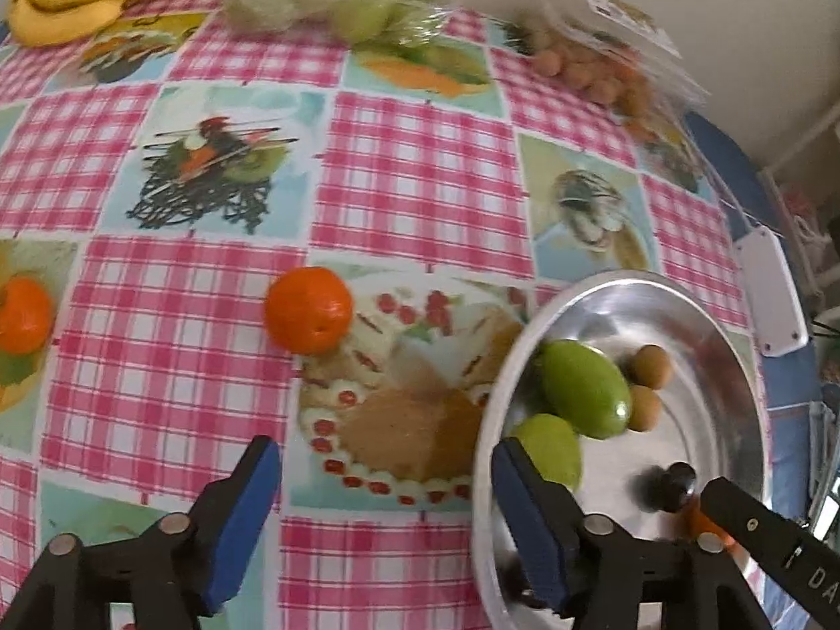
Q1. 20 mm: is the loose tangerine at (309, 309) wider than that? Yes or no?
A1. yes

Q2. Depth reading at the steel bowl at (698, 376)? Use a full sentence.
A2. The steel bowl at (698, 376) has a depth from the camera of 210 mm.

